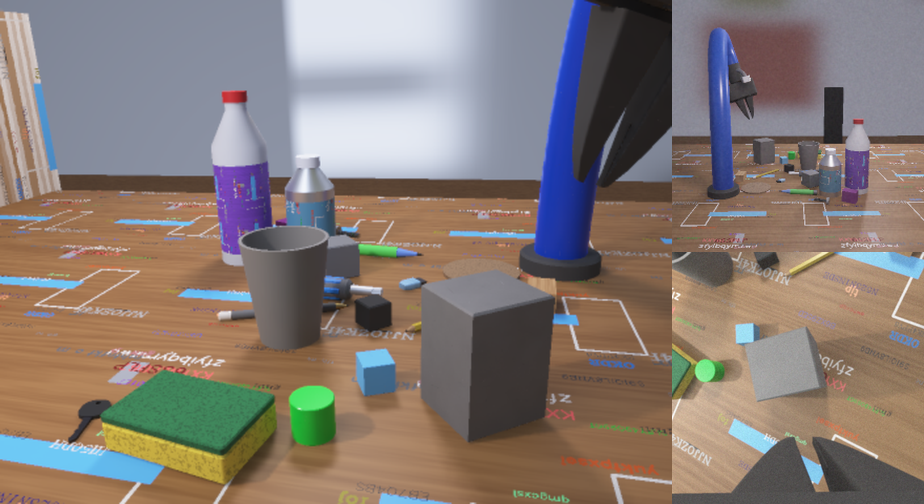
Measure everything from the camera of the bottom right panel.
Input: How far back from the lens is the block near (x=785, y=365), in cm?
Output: 22.7
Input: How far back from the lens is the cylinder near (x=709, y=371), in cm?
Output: 31.1
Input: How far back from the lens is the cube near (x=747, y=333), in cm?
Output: 30.6
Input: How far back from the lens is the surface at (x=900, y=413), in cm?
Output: 29.6
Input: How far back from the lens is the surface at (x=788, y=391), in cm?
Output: 22.6
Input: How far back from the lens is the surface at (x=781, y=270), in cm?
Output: 32.6
